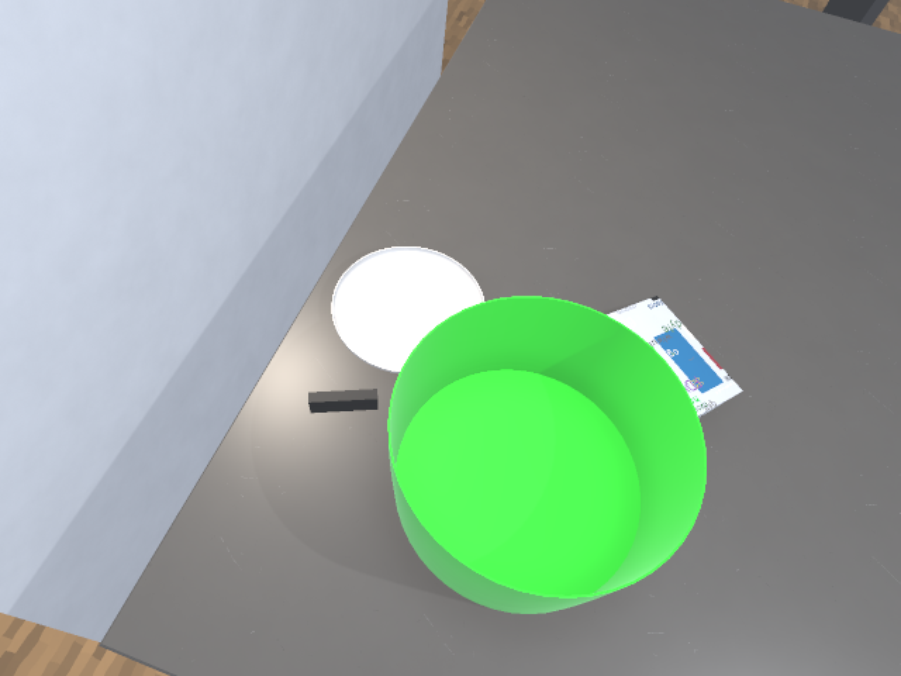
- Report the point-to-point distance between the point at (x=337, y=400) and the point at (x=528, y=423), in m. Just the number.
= 0.184
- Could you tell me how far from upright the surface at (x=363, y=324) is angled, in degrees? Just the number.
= 90
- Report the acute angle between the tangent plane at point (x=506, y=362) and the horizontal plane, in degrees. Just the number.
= 85
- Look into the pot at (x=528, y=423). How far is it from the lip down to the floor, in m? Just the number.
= 0.116
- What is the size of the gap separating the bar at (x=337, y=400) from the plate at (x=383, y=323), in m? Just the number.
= 0.026
